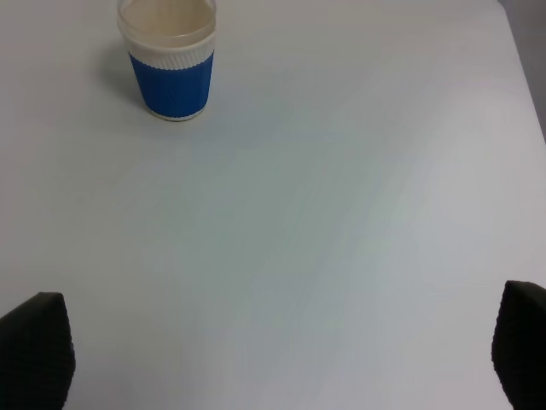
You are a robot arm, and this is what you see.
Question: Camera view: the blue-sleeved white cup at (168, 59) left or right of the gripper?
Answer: left

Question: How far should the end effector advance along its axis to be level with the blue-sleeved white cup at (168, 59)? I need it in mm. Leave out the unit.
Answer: 232

